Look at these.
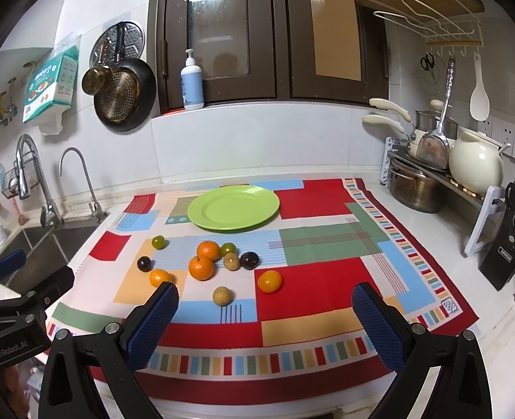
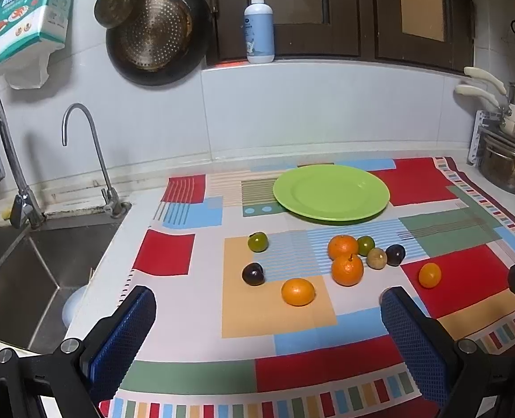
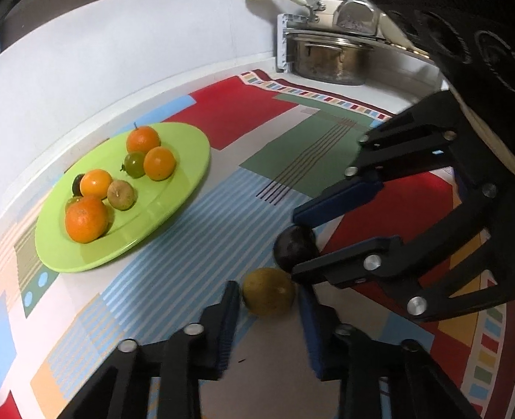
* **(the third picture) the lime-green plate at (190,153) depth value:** 210 millimeters
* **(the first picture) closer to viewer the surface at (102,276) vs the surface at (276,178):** the surface at (102,276)
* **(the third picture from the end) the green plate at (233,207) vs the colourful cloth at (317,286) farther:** the green plate
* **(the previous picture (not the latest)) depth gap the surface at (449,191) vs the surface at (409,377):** 289 millimeters
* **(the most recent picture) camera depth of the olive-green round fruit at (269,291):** 101 millimeters
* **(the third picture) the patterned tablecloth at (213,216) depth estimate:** 171 millimeters
